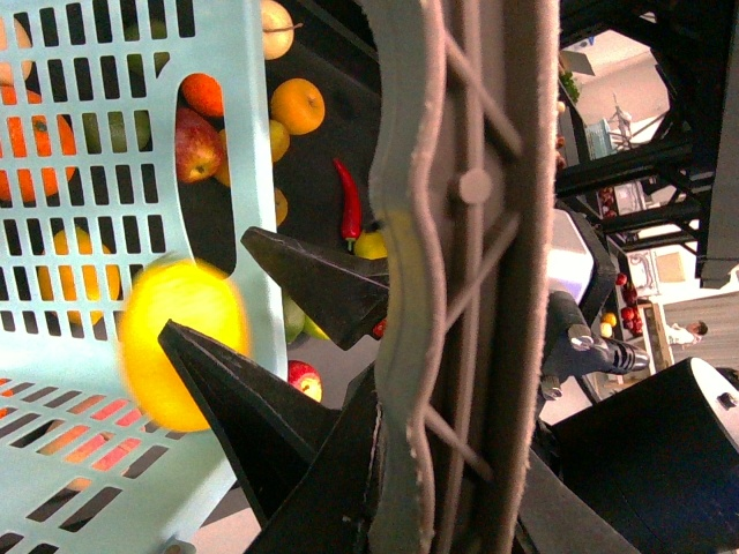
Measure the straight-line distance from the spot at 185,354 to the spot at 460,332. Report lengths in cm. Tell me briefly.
From the spot at 185,354 to the spot at 460,332 it is 8.2 cm.
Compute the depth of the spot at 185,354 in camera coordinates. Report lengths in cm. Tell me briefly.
Relative to the camera, the spot at 185,354 sits at a depth of 11.9 cm.
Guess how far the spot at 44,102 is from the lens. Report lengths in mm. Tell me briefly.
The distance from the camera to the spot at 44,102 is 227 mm.
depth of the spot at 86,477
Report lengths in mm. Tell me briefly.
The spot at 86,477 is at a depth of 190 mm.
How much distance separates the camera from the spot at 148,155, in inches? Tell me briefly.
The spot at 148,155 lies at roughly 9.1 in from the camera.
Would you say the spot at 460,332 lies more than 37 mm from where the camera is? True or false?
true
